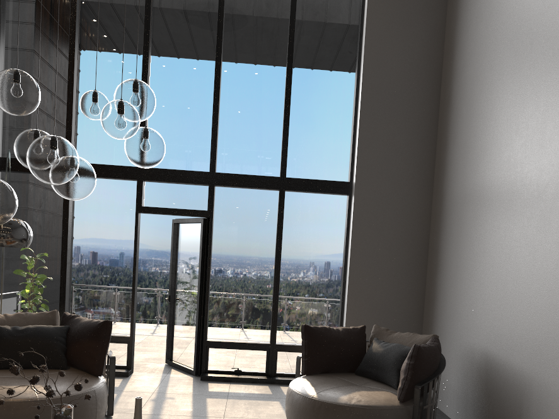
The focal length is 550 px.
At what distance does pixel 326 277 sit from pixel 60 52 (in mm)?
4172

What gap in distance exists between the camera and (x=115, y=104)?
2.73 meters

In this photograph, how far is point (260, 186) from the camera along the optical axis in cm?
682

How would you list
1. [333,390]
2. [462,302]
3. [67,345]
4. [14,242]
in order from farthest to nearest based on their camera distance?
[462,302]
[67,345]
[333,390]
[14,242]

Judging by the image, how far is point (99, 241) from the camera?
678 cm

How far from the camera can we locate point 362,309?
21.6 feet

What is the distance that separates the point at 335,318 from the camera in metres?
6.83

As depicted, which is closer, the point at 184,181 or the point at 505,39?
the point at 505,39

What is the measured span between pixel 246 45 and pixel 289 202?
1.96 m

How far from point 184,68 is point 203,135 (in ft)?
2.73

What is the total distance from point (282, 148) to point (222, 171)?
78cm

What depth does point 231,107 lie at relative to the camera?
6.99 m

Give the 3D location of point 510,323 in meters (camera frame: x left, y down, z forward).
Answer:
(-1.88, 0.92, 4.37)

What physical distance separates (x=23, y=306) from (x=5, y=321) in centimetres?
175

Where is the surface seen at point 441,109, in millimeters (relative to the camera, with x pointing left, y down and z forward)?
(-1918, -1161, 6746)

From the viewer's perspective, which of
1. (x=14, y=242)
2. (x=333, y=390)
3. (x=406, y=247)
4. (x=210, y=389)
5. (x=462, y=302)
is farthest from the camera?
(x=406, y=247)

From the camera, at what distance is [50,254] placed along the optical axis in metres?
6.74

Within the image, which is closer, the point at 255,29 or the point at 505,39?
the point at 505,39

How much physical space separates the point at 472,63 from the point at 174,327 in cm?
476

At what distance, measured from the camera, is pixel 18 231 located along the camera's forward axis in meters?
4.00

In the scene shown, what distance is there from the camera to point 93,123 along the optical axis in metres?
6.90

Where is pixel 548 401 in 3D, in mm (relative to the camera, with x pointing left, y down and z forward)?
(-1876, 1324, 3668)

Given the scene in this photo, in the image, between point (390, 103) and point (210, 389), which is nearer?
point (210, 389)
